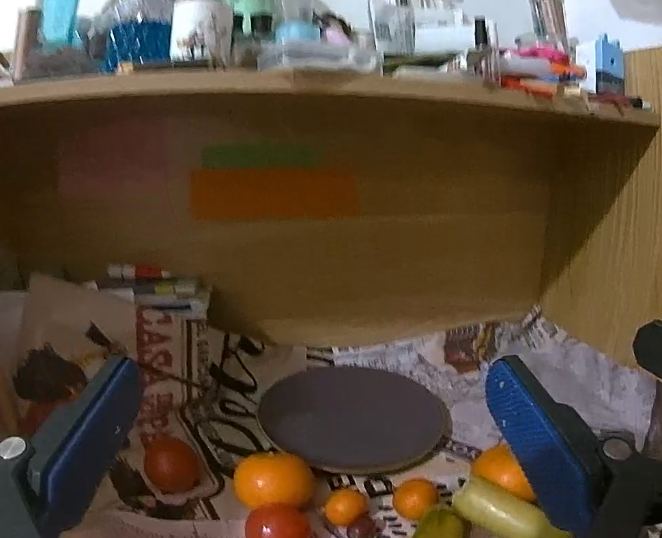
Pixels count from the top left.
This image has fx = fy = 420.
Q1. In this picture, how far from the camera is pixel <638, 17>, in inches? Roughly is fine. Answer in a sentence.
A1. Along the camera's viewing axis, pixel <638, 17> is 14 in out.

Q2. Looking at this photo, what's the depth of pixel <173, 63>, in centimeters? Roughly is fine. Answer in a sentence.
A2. In camera coordinates, pixel <173, 63> has a depth of 25 cm.

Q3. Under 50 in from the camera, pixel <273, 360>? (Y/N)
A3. Y

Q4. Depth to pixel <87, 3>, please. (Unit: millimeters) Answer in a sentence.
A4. In camera coordinates, pixel <87, 3> has a depth of 385 mm.

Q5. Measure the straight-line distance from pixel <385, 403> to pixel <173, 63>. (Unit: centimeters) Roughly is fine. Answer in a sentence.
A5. Pixel <385, 403> and pixel <173, 63> are 39 cm apart.

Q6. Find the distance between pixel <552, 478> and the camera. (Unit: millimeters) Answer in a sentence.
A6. Pixel <552, 478> appears at a camera distance of 73 mm.

